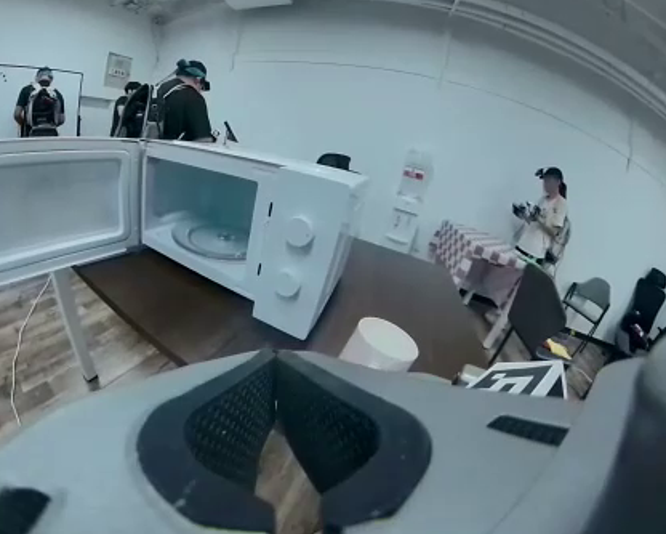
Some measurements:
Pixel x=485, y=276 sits 2562 millimeters from the camera.
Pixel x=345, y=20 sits 1988 millimeters from the camera.
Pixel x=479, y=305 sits 2677 millimeters from the camera.
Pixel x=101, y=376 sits 745 millimeters from the camera.
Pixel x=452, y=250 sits 1993 millimeters from the camera.
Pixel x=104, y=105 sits 2097 millimeters from the camera.
